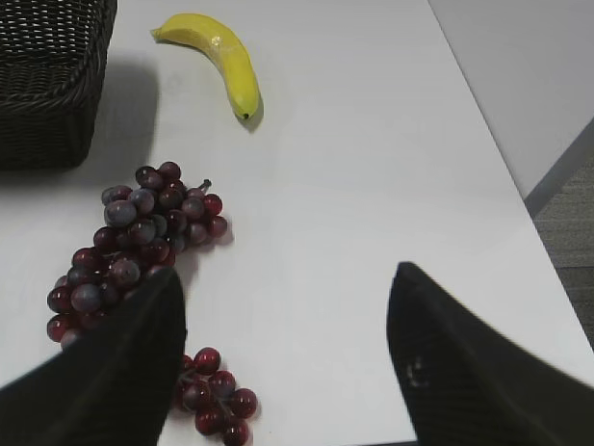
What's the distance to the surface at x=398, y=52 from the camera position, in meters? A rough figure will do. ~0.56 meters.
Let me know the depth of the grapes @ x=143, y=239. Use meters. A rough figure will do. ~0.32 meters.
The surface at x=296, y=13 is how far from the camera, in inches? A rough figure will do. ~23 inches.
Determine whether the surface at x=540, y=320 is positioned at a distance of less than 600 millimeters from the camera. Yes.
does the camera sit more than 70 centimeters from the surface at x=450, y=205 No.
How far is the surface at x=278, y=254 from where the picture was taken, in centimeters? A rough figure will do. ~39 centimeters.
